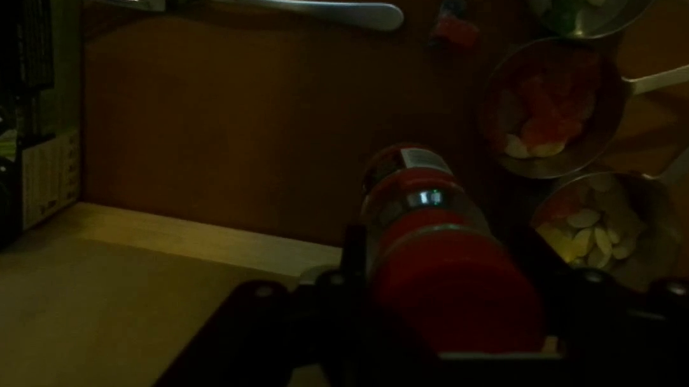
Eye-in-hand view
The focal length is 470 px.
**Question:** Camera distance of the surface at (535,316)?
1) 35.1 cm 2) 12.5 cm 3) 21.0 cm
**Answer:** 2)

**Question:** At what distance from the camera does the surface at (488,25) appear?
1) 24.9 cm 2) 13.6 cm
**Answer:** 1)

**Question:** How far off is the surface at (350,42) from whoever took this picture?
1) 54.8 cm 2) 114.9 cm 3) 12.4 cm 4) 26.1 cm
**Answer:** 4)

